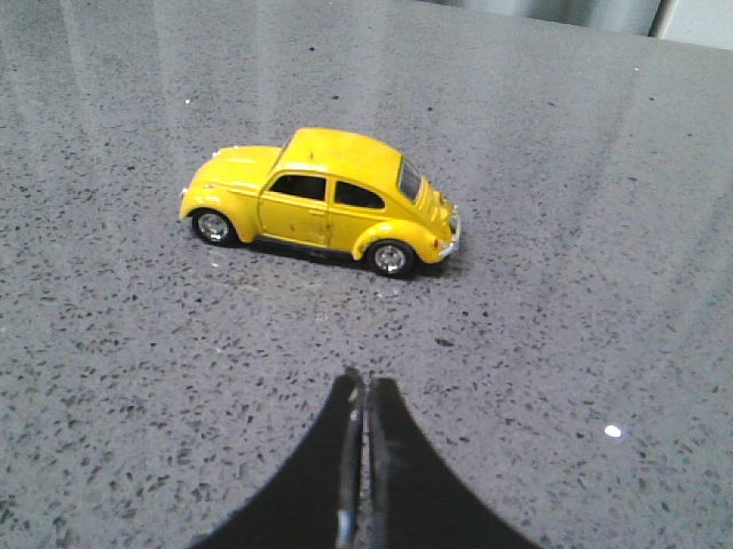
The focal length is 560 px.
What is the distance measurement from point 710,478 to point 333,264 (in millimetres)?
138

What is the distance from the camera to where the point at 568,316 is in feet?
0.679

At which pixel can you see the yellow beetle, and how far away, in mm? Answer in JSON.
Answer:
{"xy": [322, 201], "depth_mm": 204}

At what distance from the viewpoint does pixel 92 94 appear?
315 mm

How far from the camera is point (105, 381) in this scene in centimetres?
16.2

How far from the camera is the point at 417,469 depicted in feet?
0.258

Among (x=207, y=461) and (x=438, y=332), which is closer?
(x=207, y=461)

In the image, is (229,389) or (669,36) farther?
(669,36)

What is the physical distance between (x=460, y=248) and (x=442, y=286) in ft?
0.092

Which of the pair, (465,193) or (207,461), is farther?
(465,193)

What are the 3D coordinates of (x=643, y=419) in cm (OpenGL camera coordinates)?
(8.3, -4.8, -17.3)

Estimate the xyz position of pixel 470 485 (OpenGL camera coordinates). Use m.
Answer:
(0.026, -0.059, -0.149)

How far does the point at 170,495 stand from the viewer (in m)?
0.138

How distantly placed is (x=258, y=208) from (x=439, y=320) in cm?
7.8

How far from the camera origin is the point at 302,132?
0.221 m

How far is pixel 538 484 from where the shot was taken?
151mm

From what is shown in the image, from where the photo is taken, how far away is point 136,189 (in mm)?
244
